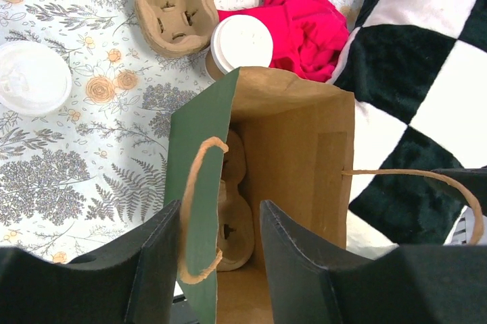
> Does the end effector have to travel left to line up with the paper bag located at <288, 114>?
[A] No
[B] Yes
A
> Still short of the white lid located at <28, 72> after the jaws advance 50 cm straight ahead?
[A] Yes
[B] No
B
> What advance is still needed to bring the fingertips level with the paper bag?
[A] 18.9 cm
[B] 44.6 cm
[C] 29.0 cm
A
